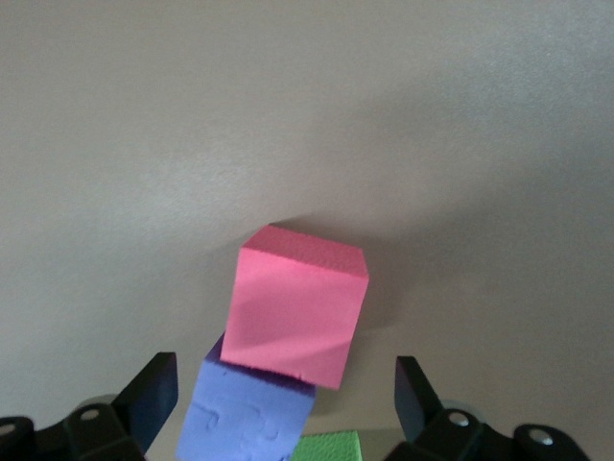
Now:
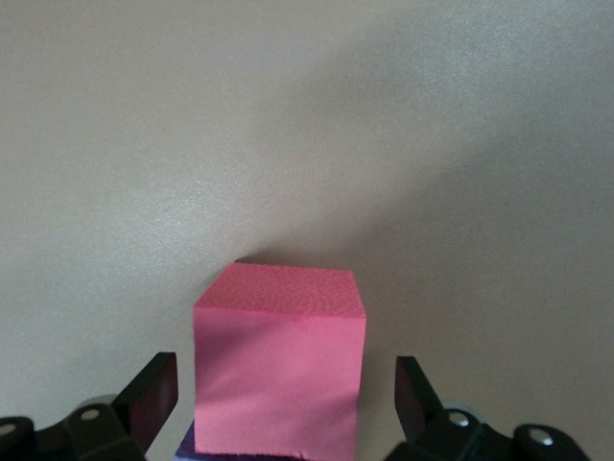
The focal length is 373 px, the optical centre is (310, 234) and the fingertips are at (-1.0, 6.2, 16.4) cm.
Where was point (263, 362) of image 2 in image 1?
[285, 299]
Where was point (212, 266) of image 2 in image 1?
[248, 226]
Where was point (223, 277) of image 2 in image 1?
[259, 233]
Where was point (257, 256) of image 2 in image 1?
[288, 224]
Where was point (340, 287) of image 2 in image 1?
[351, 257]
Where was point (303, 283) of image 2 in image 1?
[323, 249]
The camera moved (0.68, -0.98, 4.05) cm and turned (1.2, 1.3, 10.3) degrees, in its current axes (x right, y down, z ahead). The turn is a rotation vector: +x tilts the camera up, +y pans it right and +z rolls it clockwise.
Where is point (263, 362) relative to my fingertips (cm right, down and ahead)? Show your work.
In image 1: (285, 299)
Lens distortion: small
With the camera's turn undone = (285, 299) rotated by (-1.2, -1.3, -10.3) degrees = (289, 311)
Parallax in y = 311 − 362 = -51 px
Pixels from centre = 311 − 234 = 77 px
Depth = (focal length × move down − pixels from centre × move ahead) / parallax = (373 × (-0.98) − 77 × 4.05) / (-51) = (-365.54 − 311.85) / (-51) = -677.39 / (-51) = 13.3 cm
Right of the camera = (x − centre x) × depth / focal length = (263 − 310) × 13.3 / 373 = -1.7 cm
Down from the camera = (y − centre y) × depth / focal length = (362 − 234) × 13.3 / 373 = 4.6 cm
Offset = (right, down, depth) − fingertips = (-1.7, 4.6, 13.3) − (-1.0, 6.2, 16.4) = (-0.7, -1.6, -3.1) cm
Would the fingertips close on that exact spot? no
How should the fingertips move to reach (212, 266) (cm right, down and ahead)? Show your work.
In image 1: (248, 226)
Lens distortion: small
With the camera's turn undone = (248, 226) rotated by (-1.2, -1.3, -10.3) degrees = (240, 246)
Parallax in x = 240 − 212 = 28 px
Pixels from centre = 240 − 310 = -70 px
Depth = (focal length × move right − pixels from centre × move ahead) / parallax = (373 × 0.68 − (-70) × 4.05) / 28 = (253.64 − (-283.5)) / 28 = 537.14 / 28 = 19.2 cm
Right of the camera = (x − centre x) × depth / focal length = (212 − 310) × 19.2 / 373 = -5.0 cm
Down from the camera = (y − centre y) × depth / focal length = (266 − 234) × 19.2 / 373 = 1.6 cm
Offset = (right, down, depth) − fingertips = (-5.0, 1.6, 19.2) − (-1.0, 6.2, 16.4) = (-4.0, -4.6, 2.8) cm
Would the fingertips close on that exact spot? no
